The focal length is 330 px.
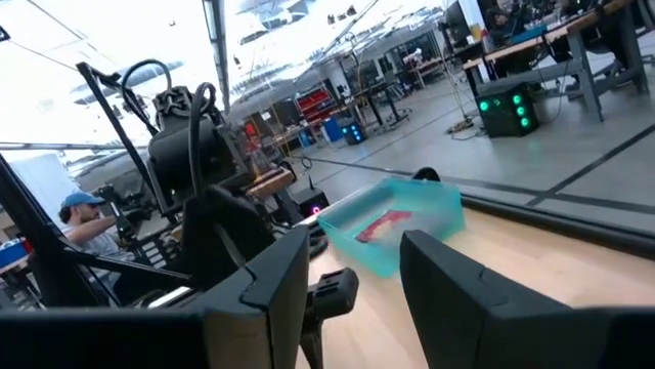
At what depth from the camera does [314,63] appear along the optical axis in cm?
557.7

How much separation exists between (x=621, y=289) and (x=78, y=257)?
2.792ft

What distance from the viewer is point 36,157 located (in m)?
4.573

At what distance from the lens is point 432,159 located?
3.860 metres

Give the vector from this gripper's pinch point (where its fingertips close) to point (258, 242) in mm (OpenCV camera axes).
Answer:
(-59, 25, 130)

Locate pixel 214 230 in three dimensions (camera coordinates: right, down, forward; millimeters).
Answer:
(-78, 34, 234)

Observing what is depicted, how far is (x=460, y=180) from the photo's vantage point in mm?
2924

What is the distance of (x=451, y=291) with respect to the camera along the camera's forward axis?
7.1 centimetres

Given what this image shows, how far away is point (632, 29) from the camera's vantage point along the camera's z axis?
109.63 inches

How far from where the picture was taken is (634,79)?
291.5cm

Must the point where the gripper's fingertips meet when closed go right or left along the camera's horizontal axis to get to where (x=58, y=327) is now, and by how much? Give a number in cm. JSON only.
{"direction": "left", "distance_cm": 3.8}

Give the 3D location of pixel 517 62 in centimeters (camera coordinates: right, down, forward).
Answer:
(192.4, -120.4, 332.4)

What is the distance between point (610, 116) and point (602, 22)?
0.795 metres

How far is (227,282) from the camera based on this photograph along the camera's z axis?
0.068 metres

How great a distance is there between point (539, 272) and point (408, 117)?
6.284m

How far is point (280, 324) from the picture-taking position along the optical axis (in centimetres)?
6.8

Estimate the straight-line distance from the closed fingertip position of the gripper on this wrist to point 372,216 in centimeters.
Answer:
63.9

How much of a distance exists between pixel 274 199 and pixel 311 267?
1650mm

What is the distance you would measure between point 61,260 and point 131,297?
69.82 inches

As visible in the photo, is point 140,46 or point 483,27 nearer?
point 483,27

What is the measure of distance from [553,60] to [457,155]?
1.203 m

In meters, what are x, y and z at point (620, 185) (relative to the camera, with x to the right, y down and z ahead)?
(1.667, 0.018, 1.868)

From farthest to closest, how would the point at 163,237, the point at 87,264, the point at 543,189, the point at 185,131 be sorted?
the point at 543,189
the point at 163,237
the point at 87,264
the point at 185,131

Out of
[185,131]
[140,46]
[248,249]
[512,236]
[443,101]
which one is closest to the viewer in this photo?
[248,249]

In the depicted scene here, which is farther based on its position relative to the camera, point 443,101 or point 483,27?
point 443,101

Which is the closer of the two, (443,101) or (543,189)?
(543,189)

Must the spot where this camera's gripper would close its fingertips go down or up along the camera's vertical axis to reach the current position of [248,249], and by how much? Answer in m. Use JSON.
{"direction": "down", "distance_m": 0.030}
